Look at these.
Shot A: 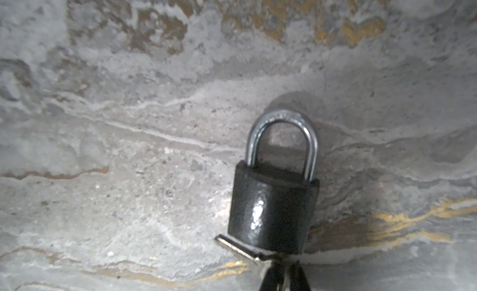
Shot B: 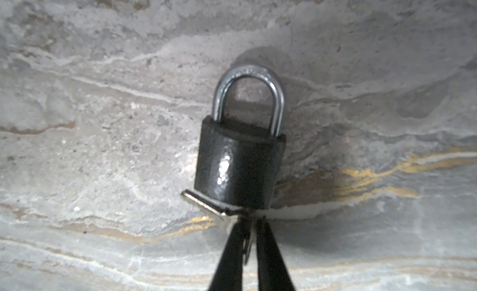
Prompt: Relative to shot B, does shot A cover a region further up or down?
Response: up

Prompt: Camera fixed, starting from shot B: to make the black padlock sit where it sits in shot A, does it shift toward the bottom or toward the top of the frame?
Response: toward the bottom

